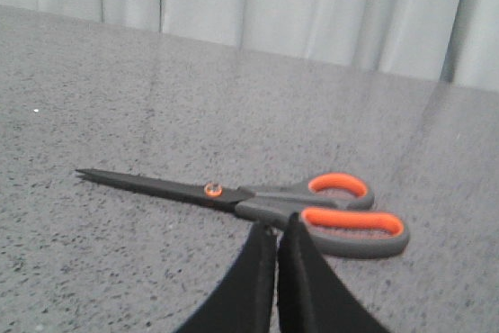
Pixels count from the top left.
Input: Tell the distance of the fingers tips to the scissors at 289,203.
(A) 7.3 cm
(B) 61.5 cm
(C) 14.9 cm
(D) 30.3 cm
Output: C
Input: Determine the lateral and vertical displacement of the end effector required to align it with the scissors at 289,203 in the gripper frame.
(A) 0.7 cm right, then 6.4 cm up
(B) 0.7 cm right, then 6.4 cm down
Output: B
